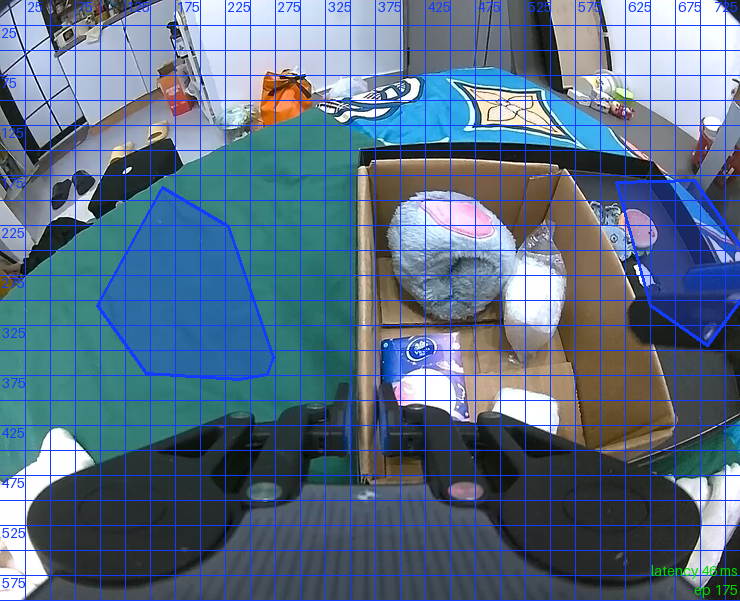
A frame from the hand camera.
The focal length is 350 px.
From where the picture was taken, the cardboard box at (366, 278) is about sixteen centimetres away.
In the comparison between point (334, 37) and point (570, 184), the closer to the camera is point (570, 184).
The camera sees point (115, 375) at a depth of twenty-six centimetres.
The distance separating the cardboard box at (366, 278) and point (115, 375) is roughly twenty-seven centimetres.
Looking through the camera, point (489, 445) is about eight centimetres away.
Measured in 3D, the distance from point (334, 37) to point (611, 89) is one hundred ten centimetres.
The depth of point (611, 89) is fifty-three centimetres.
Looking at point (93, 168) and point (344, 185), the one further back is point (93, 168).
